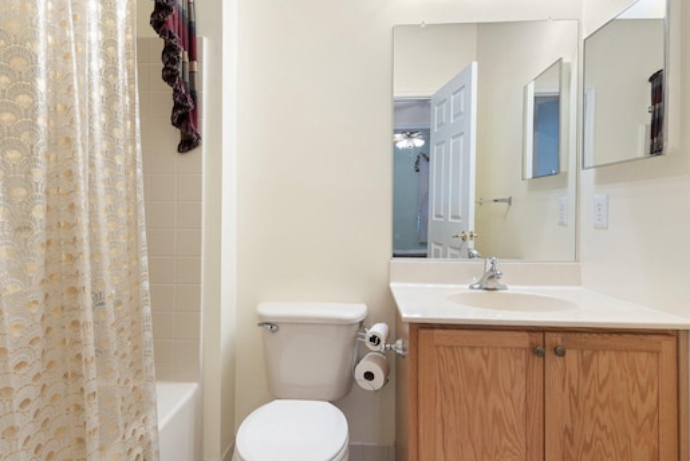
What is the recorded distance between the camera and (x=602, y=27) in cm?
151

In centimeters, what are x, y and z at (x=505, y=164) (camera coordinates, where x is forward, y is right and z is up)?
(175, 70, 29)

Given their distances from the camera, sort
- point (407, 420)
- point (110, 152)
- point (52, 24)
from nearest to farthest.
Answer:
point (52, 24)
point (110, 152)
point (407, 420)

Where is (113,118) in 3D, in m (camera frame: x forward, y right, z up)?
(1.04, -0.63, 0.30)

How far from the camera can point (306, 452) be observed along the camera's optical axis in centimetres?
120

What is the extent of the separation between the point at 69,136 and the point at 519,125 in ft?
5.46

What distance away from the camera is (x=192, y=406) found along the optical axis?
1523 mm

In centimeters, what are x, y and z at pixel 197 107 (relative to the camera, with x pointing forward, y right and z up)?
(157, -60, 50)

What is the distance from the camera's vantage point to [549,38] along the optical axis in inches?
68.7

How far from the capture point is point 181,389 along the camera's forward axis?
1.53 metres

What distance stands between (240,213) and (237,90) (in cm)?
57

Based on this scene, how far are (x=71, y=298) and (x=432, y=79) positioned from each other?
1567 millimetres

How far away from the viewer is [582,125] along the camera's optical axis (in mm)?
1671

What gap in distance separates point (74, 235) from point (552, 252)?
1.76m

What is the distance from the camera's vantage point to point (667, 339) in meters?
1.18

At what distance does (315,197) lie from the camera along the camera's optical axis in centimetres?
180

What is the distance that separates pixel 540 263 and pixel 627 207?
420 mm

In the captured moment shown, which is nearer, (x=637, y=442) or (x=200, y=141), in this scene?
(x=637, y=442)

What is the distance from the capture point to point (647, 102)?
1304mm

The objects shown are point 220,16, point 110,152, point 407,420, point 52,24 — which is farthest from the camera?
point 220,16

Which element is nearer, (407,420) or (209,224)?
(407,420)

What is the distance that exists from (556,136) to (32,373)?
1.97 metres
